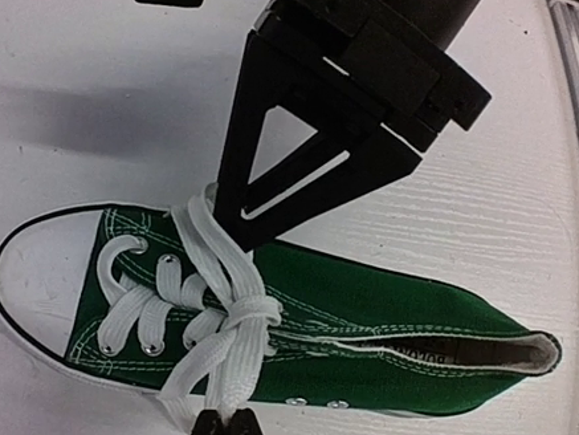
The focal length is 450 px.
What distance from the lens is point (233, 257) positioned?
0.162 m

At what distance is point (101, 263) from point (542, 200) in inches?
10.36

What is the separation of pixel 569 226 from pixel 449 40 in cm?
19.3

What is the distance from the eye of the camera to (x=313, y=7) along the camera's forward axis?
105mm

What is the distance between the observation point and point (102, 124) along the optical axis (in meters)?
0.249

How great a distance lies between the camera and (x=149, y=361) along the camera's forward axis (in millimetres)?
173

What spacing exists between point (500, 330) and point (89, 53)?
0.285 m

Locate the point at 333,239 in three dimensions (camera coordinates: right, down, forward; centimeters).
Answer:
(2.4, 1.2, 24.3)

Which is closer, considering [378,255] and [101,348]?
[101,348]

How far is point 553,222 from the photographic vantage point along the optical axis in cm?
26.3

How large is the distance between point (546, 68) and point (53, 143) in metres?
0.359

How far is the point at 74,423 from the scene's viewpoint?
0.196 meters

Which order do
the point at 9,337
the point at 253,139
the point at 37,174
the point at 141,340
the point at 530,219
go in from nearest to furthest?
1. the point at 253,139
2. the point at 141,340
3. the point at 9,337
4. the point at 37,174
5. the point at 530,219

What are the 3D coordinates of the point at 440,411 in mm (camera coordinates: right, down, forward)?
(68, 85, 180)

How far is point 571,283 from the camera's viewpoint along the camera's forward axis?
0.251 m

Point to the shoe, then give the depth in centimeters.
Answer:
(375, 314), 18.4 centimeters

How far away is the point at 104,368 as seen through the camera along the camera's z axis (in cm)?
17.3

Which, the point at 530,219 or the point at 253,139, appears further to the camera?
the point at 530,219

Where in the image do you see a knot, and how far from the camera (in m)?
(252, 314), 0.149 m
